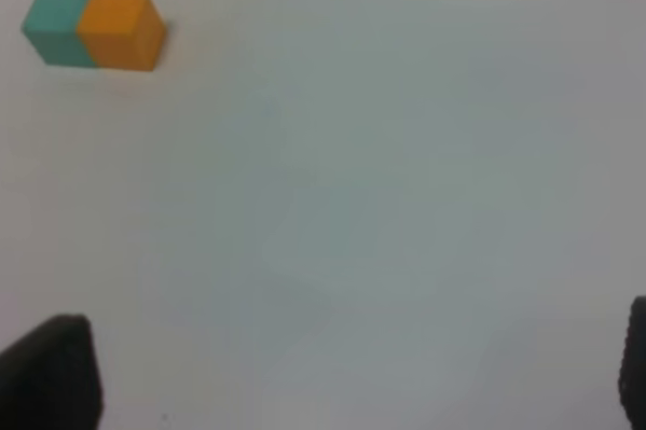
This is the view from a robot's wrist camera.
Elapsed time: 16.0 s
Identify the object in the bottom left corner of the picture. It is a dark gripper finger.
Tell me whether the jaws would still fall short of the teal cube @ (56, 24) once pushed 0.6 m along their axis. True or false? false
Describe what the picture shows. A teal block and an orange block sit side by side on a plain pale surface, with dark gripper fingers at the lower left and right edges.
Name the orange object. It is an orange cube-shaped block.
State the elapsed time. 16.0 seconds
